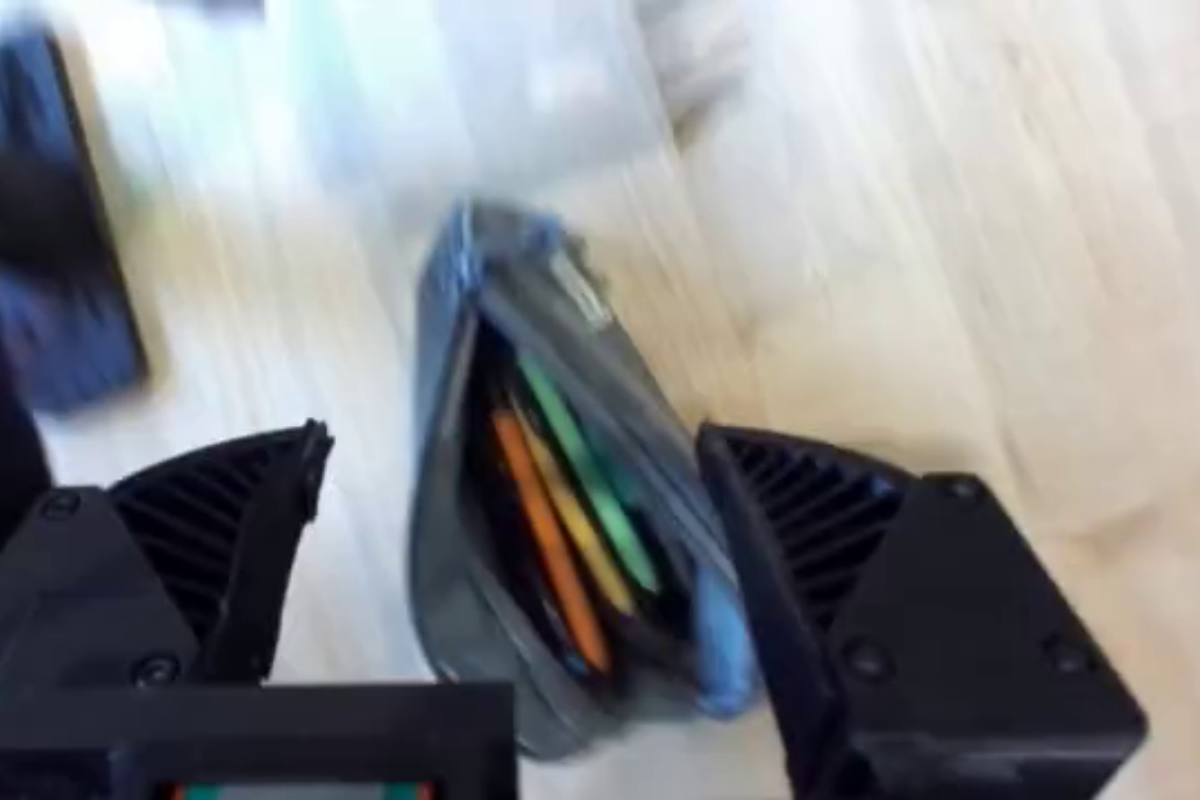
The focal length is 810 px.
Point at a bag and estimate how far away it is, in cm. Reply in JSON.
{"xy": [512, 310], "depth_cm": 30.0}
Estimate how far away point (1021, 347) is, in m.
0.352
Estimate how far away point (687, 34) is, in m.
0.384
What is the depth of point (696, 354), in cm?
37.5
